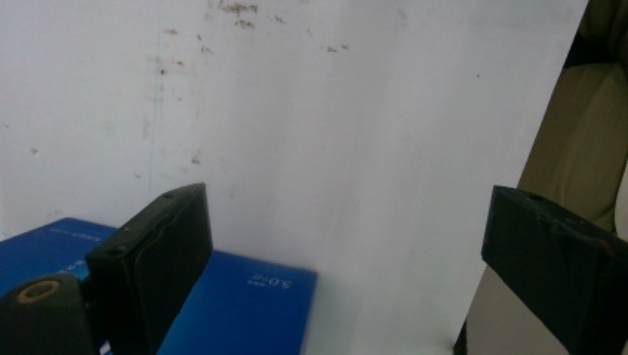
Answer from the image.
Estimate the camera's range to the surface at x=307, y=68.
(1) 121 mm
(2) 244 mm
=> (2) 244 mm
The surface at x=295, y=18 is how far from the camera?
(1) 167 mm
(2) 237 mm
=> (2) 237 mm
What distance is the surface at x=376, y=148 from the camera at?
(1) 134 mm
(2) 253 mm
=> (2) 253 mm
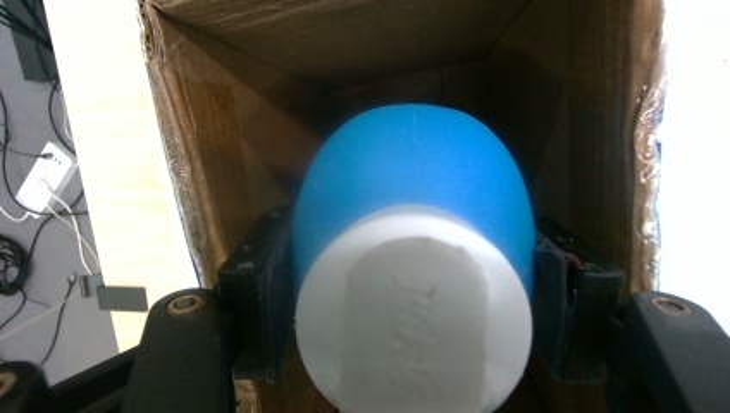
Estimate the camera's range to the surface at x=9, y=241.
(1) 769 mm
(2) 1119 mm
(3) 1627 mm
(4) 529 mm
=> (2) 1119 mm
The surface at x=596, y=176 is how far from the camera?
(1) 26 mm
(2) 47 mm
(3) 87 mm
(4) 14 mm
=> (3) 87 mm
What distance is the surface at x=333, y=298 from the camera at?
(1) 61 mm
(2) 32 mm
=> (1) 61 mm
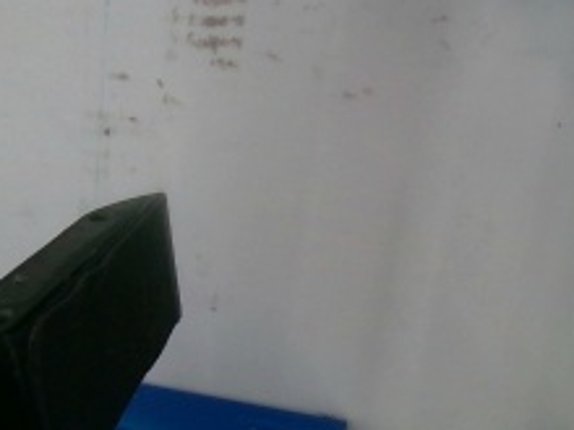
Estimate the camera's range to the surface at x=95, y=165.
(1) 203 mm
(2) 557 mm
(3) 336 mm
=> (3) 336 mm
The surface at x=418, y=215 is how far from the camera?
(1) 121 mm
(2) 461 mm
(3) 296 mm
(4) 189 mm
=> (3) 296 mm
What distance is the surface at x=58, y=113 from the camera at?
(1) 82 mm
(2) 335 mm
(3) 165 mm
=> (2) 335 mm
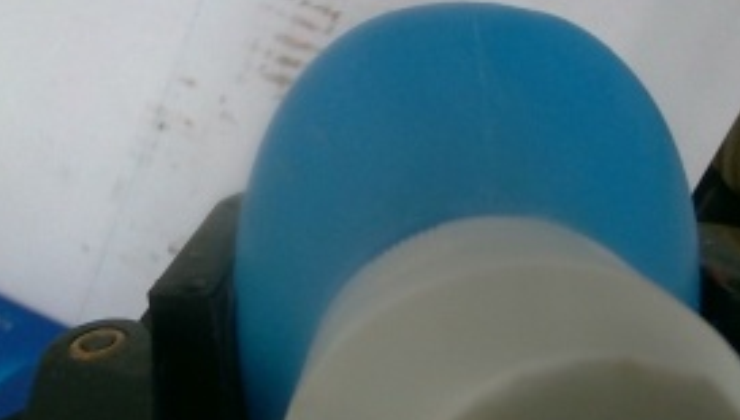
Estimate the camera's range to the surface at x=668, y=12.
(1) 310 mm
(2) 548 mm
=> (1) 310 mm
The surface at x=421, y=136 is how far from the camera?
(1) 330 mm
(2) 126 mm
(3) 204 mm
(4) 78 mm
=> (4) 78 mm
What distance is the surface at x=182, y=134 from the camera at?
(1) 197 mm
(2) 353 mm
=> (2) 353 mm
